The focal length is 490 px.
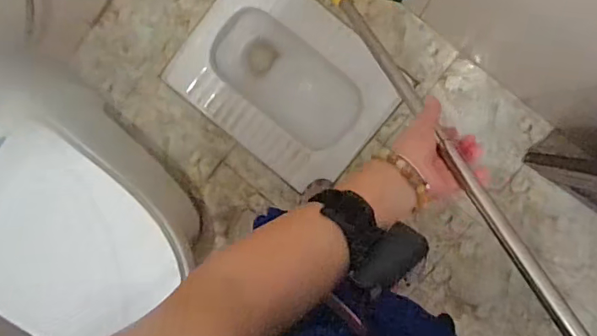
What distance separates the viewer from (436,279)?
4.186 feet

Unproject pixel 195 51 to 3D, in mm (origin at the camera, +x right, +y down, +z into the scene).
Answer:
(-269, -307, 1310)

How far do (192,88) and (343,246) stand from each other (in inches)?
38.70

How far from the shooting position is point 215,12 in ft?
4.245

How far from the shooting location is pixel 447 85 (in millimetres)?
1258

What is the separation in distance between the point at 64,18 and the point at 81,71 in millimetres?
133

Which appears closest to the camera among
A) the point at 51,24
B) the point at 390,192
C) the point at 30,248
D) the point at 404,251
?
the point at 404,251

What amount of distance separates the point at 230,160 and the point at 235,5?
1.324ft

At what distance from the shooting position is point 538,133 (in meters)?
1.227

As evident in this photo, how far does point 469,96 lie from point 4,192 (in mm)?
1052

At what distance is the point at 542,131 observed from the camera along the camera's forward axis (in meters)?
1.230

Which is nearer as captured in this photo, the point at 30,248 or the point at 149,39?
the point at 30,248

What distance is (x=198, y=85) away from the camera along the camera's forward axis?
1.293 metres

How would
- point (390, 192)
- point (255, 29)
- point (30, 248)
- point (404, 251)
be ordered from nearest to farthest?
1. point (404, 251)
2. point (390, 192)
3. point (30, 248)
4. point (255, 29)

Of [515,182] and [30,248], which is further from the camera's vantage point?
[515,182]

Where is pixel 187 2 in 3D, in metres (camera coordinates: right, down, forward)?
(-0.282, -0.423, 1.281)

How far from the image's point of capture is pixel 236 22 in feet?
4.315

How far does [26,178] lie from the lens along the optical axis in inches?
35.17

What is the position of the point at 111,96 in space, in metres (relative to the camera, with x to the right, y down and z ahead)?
(-0.480, -0.183, 1.292)

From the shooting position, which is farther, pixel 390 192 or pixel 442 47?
pixel 442 47

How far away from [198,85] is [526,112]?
0.838 m

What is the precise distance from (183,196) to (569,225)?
998 mm

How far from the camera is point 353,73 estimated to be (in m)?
1.280
